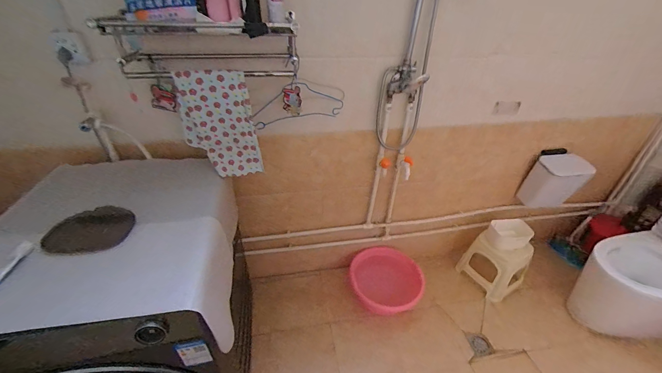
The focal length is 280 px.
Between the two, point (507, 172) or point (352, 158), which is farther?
point (507, 172)

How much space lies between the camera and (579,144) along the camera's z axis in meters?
1.46

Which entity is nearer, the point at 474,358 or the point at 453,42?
the point at 453,42

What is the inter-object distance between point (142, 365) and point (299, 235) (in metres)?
0.88

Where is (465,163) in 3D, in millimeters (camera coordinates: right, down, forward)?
(666, -115, 1385)

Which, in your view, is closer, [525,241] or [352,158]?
[352,158]

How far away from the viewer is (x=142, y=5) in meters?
0.70

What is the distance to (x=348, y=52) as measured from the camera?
999mm

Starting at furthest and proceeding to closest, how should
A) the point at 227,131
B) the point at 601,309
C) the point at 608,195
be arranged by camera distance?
the point at 608,195
the point at 601,309
the point at 227,131

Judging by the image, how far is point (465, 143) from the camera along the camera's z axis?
1.32 meters

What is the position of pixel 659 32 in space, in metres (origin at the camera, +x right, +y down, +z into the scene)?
(1.416, -0.662, 1.204)

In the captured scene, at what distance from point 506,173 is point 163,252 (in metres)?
1.57

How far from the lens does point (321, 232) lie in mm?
1463

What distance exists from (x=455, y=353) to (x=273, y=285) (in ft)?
2.99

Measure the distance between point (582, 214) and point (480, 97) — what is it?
114.7cm

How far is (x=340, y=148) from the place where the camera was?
120.1 centimetres

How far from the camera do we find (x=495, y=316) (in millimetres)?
1387

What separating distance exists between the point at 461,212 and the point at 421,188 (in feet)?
1.08

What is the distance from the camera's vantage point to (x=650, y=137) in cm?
144.0

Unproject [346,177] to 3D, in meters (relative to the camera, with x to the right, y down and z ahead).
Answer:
(0.071, -0.042, 1.308)

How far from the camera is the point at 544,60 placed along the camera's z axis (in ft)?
3.88

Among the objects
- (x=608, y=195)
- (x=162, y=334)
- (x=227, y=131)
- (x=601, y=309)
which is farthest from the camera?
(x=608, y=195)

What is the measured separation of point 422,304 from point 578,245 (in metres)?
1.10
